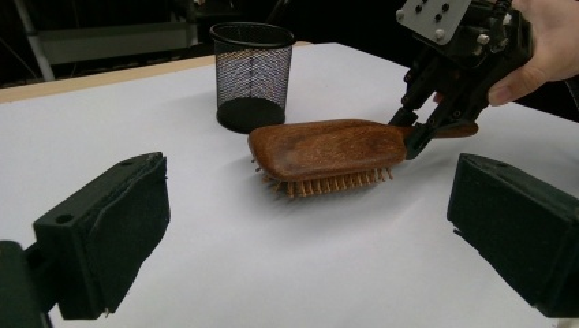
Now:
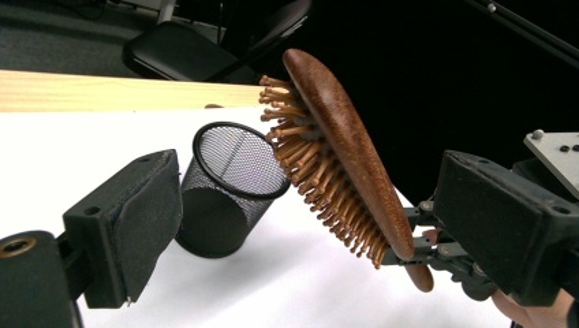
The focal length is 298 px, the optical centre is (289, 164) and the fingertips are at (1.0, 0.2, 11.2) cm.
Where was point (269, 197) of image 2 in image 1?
[285, 45]
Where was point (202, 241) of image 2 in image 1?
[246, 121]
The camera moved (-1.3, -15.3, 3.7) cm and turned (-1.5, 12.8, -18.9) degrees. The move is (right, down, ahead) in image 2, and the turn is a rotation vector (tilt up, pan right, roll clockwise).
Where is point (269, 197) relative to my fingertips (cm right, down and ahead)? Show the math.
Match in image 1: (285, 45)
Lens distortion: small
Corrected for the turn = (285, 45) rotated by (1.5, -12.8, 18.9) degrees = (260, 29)
Disparity in y = 29 - 197 = -168 px
Pixels from centre = 29 - 164 = -135 px
Depth = (focal length * move down - pixels from centre * move ahead) / disparity = (298 * (-15.3) - (-135) * 3.7) / (-168) = (-4559.4 - (-499.5)) / (-168) = -4059.9 / (-168) = 24.2 cm
Right of the camera = (x - centre x) * depth / focal length = (269 - 289) * 24.2 / 298 = -1.6 cm
Down from the camera = (y - centre y) * depth / focal length = (197 - 164) * 24.2 / 298 = 2.7 cm
Offset = (right, down, depth) - fingertips = (-1.6, 2.7, 24.2) - (1.0, 0.2, 11.2) = (-2.6, 2.5, 13.0) cm
Between the fingers? no
